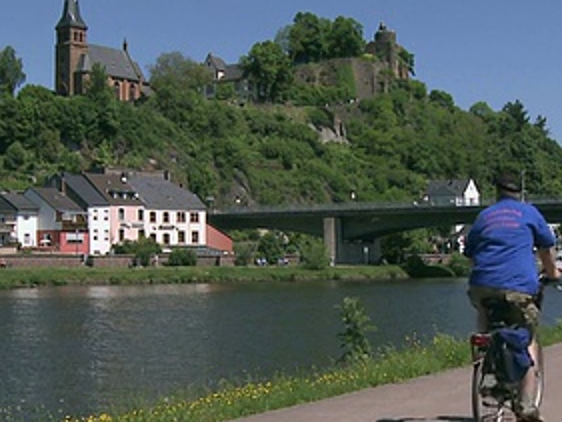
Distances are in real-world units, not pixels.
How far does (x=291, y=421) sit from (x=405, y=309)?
4069cm

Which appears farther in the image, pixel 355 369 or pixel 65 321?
pixel 65 321

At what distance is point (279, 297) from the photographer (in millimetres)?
61099

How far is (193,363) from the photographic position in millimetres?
29343

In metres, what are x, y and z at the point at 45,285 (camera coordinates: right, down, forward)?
(-15.85, 4.98, 71.06)

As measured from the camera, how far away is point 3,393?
24.1 meters

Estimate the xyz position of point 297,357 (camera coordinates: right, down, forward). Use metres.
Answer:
(0.44, 4.04, 29.32)

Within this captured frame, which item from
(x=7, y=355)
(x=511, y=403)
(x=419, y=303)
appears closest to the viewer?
(x=511, y=403)

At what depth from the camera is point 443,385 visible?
41.5 ft

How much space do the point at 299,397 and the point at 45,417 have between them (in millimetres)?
8569

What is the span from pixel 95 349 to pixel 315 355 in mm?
7872

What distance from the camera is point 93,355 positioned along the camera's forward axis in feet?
104

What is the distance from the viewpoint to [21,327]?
41.3 meters

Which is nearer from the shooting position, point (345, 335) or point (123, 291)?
point (345, 335)

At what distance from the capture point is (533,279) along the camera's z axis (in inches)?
343

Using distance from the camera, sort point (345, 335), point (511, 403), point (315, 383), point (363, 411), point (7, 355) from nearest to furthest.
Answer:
point (511, 403)
point (363, 411)
point (315, 383)
point (345, 335)
point (7, 355)

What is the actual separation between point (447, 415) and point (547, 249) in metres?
2.06

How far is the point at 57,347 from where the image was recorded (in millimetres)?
34131

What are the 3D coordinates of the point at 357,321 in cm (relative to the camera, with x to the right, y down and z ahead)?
(150, 218, 2097)

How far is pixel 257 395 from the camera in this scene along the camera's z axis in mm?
13133

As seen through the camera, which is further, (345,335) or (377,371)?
(345,335)

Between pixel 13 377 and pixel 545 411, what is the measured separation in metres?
19.5

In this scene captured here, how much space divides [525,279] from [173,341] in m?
27.9
